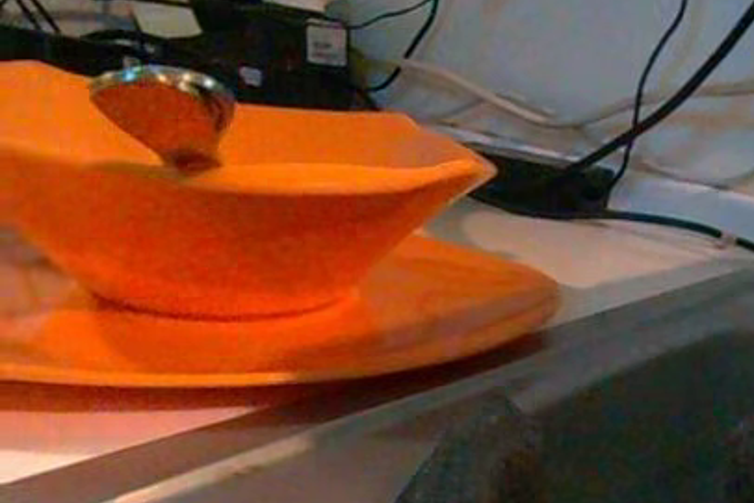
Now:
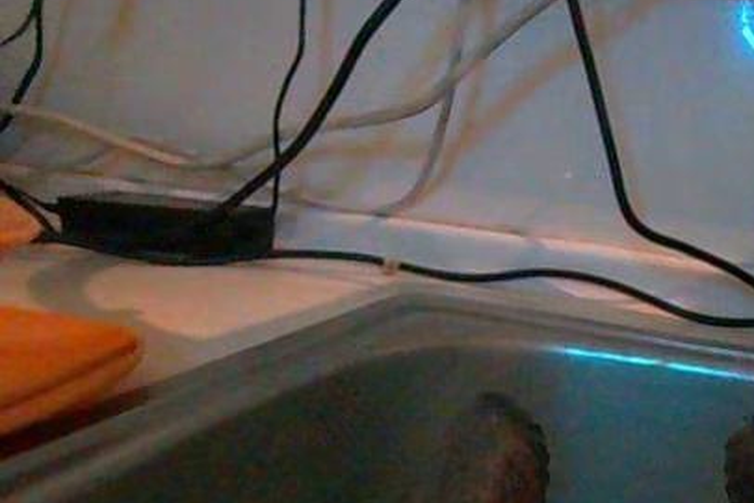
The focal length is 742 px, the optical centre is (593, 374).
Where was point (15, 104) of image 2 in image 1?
[406, 59]
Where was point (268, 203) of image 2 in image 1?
[616, 166]
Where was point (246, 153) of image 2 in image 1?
[601, 115]
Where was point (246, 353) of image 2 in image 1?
[619, 308]
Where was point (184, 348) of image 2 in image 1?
[563, 295]
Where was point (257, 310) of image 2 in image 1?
[611, 268]
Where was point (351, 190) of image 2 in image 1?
[693, 159]
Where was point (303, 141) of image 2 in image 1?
[671, 107]
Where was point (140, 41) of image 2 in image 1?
[521, 5]
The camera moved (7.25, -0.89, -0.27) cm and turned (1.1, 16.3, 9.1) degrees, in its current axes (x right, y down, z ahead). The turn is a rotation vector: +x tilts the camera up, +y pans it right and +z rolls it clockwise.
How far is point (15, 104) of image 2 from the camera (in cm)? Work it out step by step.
In image 1: (406, 59)
Lens distortion: small
Corrected for the turn = (406, 59) rotated by (-1.1, -16.3, -9.1) degrees = (105, 90)
Shift in x = 105 − 15 = 90 px
Pixels from centre = 105 − 593 = -488 px
Depth = (focal length × move right − pixels from centre × move ahead) ÷ shift = (742 × 7.25 − (-488) × (-0.27)) ÷ 90 = (5379.5 − 131.76) ÷ 90 = 5247.74 ÷ 90 = 58.3 cm
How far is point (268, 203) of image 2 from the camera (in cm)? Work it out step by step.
In image 1: (616, 166)
Lens distortion: small
Corrected for the turn = (616, 166) rotated by (-1.1, -16.3, -9.1) degrees = (368, 190)
Shift in x = 368 − 268 = 100 px
Pixels from centre = 368 − 593 = -225 px
Depth = (focal length × move right − pixels from centre × move ahead) ÷ shift = (742 × 7.25 − (-225) × (-0.27)) ÷ 100 = (5379.5 − 60.75) ÷ 100 = 5318.75 ÷ 100 = 53.2 cm
